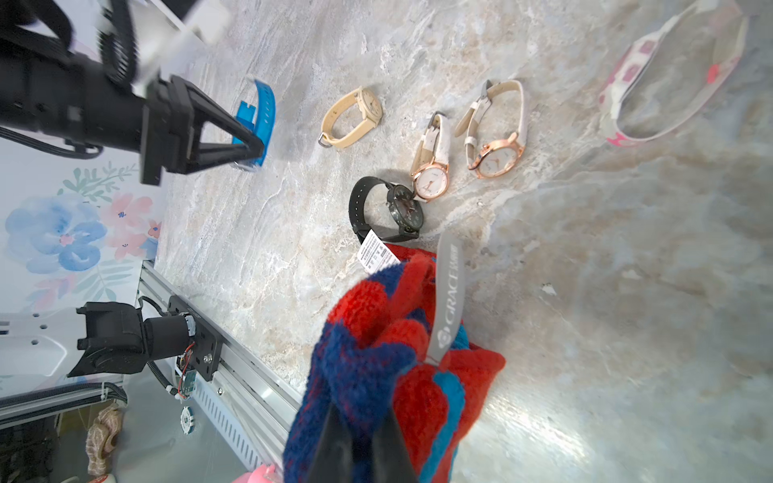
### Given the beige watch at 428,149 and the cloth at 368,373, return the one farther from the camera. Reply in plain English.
Of the beige watch at 428,149 and the cloth at 368,373, the more distant from the viewpoint is the beige watch.

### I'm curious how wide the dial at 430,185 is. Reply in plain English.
Measured across, the dial at 430,185 comes to 2.8 cm.

